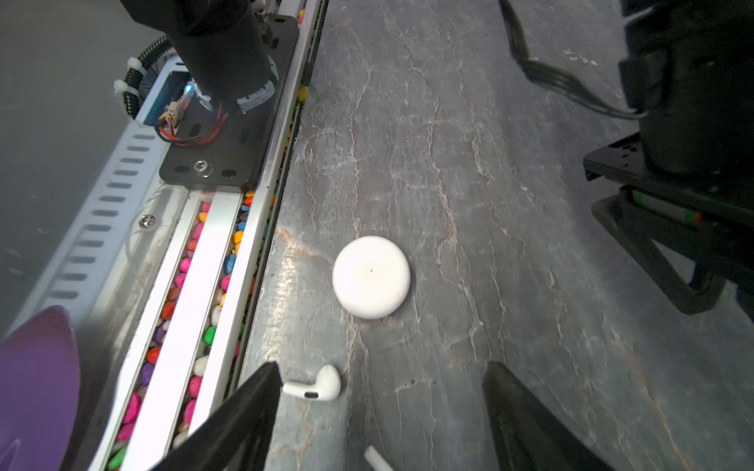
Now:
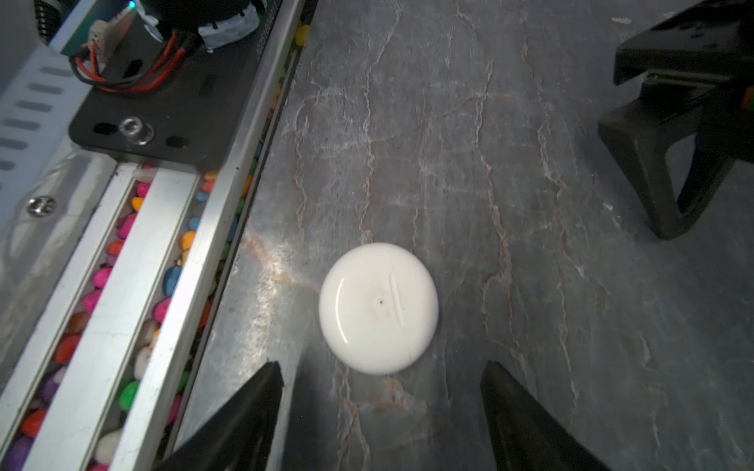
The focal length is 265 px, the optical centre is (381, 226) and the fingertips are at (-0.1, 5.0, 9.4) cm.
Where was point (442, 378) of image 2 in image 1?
[413, 305]
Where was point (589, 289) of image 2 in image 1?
[511, 242]
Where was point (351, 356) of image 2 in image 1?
[352, 307]
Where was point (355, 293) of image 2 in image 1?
[353, 265]
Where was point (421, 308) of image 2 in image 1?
[399, 272]
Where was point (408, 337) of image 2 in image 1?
[391, 289]
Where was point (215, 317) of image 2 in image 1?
[261, 282]
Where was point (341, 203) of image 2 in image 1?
[338, 202]
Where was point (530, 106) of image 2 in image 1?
[466, 126]
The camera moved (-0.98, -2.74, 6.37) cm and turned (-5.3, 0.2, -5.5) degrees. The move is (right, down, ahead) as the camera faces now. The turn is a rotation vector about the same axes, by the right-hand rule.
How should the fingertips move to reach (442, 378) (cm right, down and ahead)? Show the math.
Same point in image 1: (413, 305)
Lens distortion: small
Without the rotation = (413, 305) rotated by (5.3, -0.2, 5.5) degrees = (405, 282)
Shift in y = 282 − 378 = -96 px
Pixels from centre = 282 − 226 = 56 px
Depth = (focal length × move down − pixels from centre × move ahead) / shift = (265 × (-2.74) − 56 × 6.37) / (-96) = (-726.1 − 356.72) / (-96) = -1082.82 / (-96) = 11.3 cm
Right of the camera ≈ 2.6 cm
Down from the camera ≈ 6.1 cm
Offset = (right, down, depth) − fingertips = (2.6, 6.1, 11.3) − (-0.1, 5.0, 9.4) = (2.7, 1.1, 1.9) cm
Is that point where the fingertips would close? maybe
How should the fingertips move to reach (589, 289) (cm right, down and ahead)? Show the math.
Same point in image 1: (511, 242)
Lens distortion: small
Without the rotation = (511, 242) rotated by (5.3, -0.2, 5.5) degrees = (508, 230)
Shift in x = 508 − 589 = -81 px
Pixels from centre = 508 − 381 = 127 px
Depth = (focal length × move right − pixels from centre × move ahead) / shift = (265 × (-0.98) − 127 × 6.37) / (-81) = (-259.7 − 808.99) / (-81) = -1068.69 / (-81) = 13.2 cm
Right of the camera = (x − centre x) × depth / focal length = (589 − 381) × 13.2 / 265 = 10.4 cm
Down from the camera = (y − centre y) × depth / focal length = (289 − 226) × 13.2 / 265 = 3.1 cm
Offset = (right, down, depth) − fingertips = (10.4, 3.1, 13.2) − (-0.1, 5.0, 9.4) = (10.5, -1.9, 3.8) cm
Is that point where the fingertips would close? no
